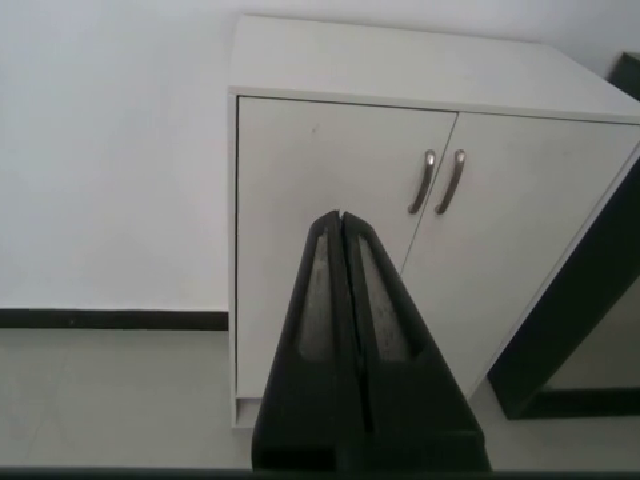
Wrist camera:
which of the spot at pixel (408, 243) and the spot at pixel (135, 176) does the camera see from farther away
spot at pixel (135, 176)
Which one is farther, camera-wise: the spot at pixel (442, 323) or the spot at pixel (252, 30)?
spot at pixel (442, 323)
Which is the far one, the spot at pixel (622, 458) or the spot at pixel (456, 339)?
spot at pixel (622, 458)
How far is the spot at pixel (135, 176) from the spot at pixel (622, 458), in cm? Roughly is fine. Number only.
129
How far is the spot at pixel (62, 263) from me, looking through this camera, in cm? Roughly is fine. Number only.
94
